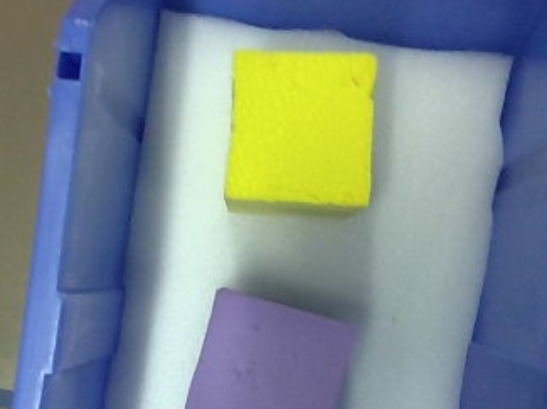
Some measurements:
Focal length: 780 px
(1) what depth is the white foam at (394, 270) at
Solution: About 36.4 centimetres.
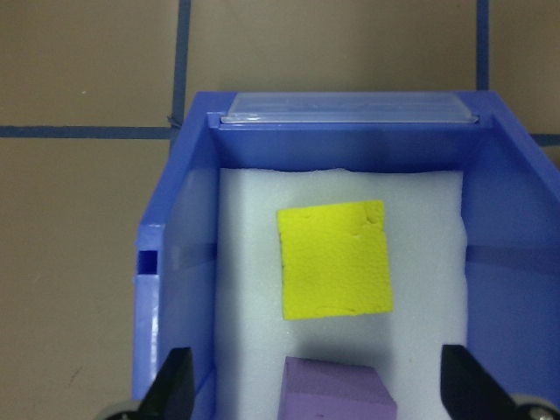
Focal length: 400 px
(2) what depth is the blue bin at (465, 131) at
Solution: About 24.5 centimetres.
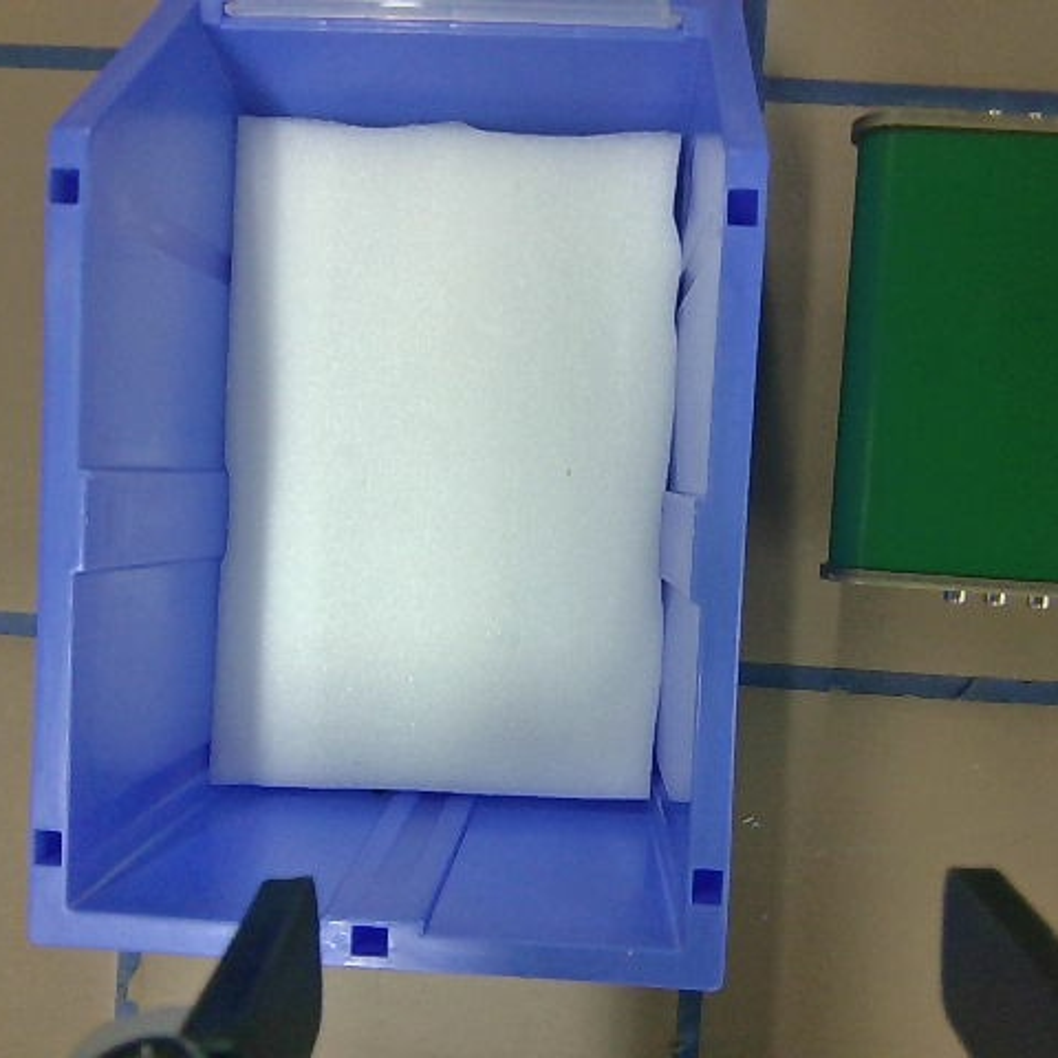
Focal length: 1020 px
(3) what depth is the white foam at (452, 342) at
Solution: About 37.9 centimetres.
